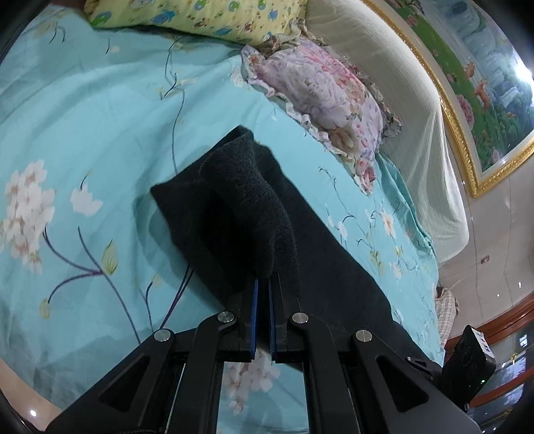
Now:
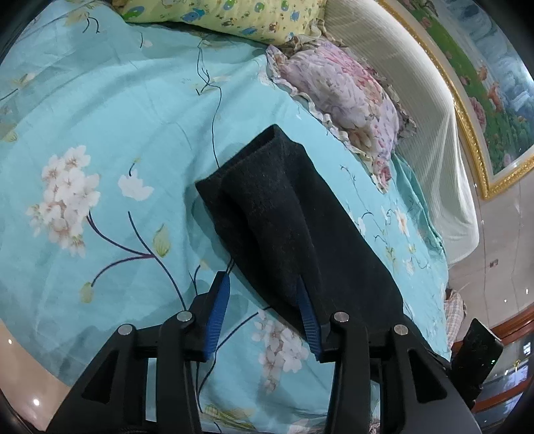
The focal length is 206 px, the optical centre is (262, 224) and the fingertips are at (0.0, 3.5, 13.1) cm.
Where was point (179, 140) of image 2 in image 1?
[133, 149]
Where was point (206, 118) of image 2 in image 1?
[164, 123]
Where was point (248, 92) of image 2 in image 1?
[218, 94]
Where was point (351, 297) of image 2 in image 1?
[332, 308]
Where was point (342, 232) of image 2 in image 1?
[317, 239]
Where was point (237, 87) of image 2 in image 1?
[204, 89]
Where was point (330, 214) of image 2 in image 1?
[302, 220]
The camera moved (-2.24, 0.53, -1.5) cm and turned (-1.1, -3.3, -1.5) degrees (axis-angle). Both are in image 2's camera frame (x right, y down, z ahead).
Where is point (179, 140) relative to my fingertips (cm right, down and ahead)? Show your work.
In image 1: (133, 149)
Lens distortion: too large to triangulate
Depth by eye ≈ 14.8 cm
Right of the camera ≈ -6.7 cm
Down from the camera ≈ -6.8 cm
From the fingertips = (right, down, depth) − fingertips = (-6.7, -6.8, 14.8) − (0.0, 3.5, 13.1) = (-6.7, -10.3, 1.7) cm
Between the fingers? no
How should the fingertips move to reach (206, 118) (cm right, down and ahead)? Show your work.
In image 1: (164, 123)
Lens distortion: too large to triangulate
Depth by eye ≈ 17.3 cm
Right of the camera ≈ -5.4 cm
Down from the camera ≈ -10.1 cm
From the fingertips = (right, down, depth) − fingertips = (-5.4, -10.1, 17.3) − (0.0, 3.5, 13.1) = (-5.4, -13.6, 4.2) cm
Between the fingers? no
